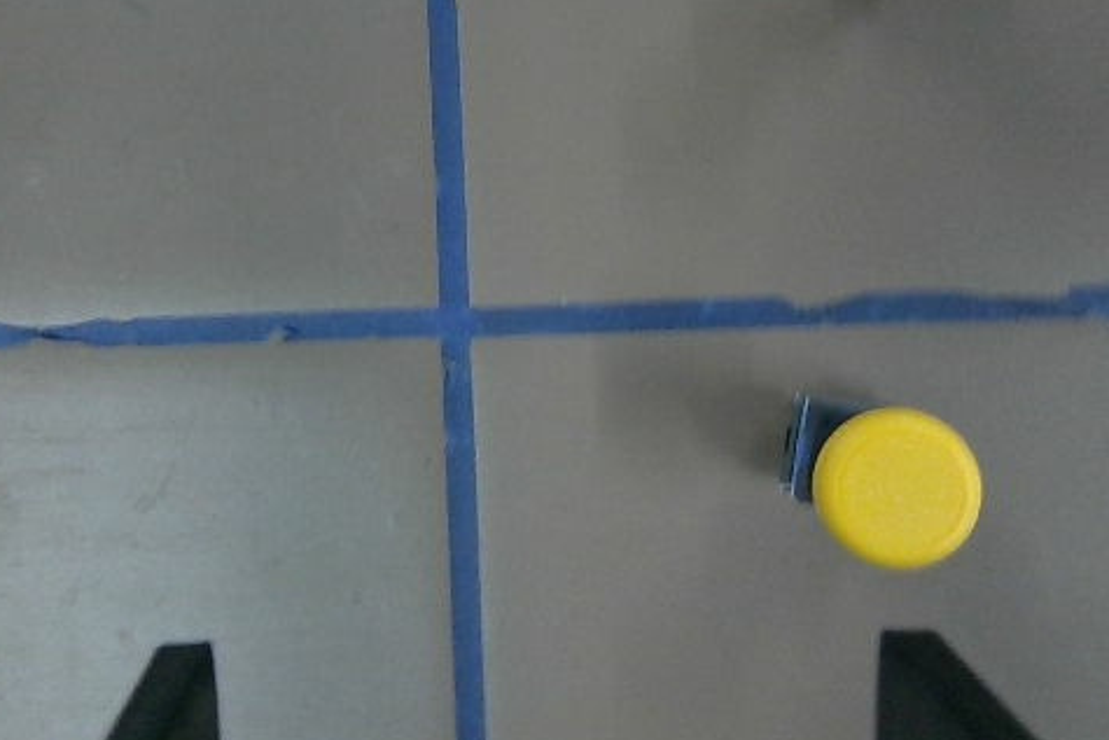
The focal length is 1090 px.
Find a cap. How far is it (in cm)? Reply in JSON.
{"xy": [900, 491], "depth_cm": 26.3}
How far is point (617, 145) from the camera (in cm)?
35.1
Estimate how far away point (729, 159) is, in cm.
34.5
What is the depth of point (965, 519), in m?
0.26
